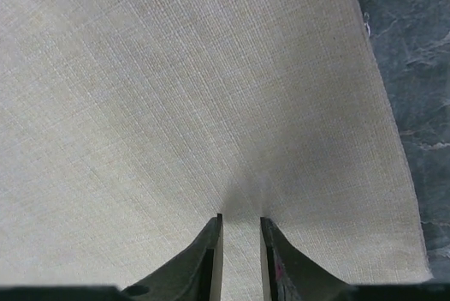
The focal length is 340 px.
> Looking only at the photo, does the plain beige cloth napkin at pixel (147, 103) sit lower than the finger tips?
No.
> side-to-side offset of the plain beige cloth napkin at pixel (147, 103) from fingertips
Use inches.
Maybe 1.4 inches left.
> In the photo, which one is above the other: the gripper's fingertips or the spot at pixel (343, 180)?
The spot at pixel (343, 180) appears above the gripper's fingertips in the photo.
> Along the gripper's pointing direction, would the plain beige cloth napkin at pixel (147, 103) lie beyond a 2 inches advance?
no
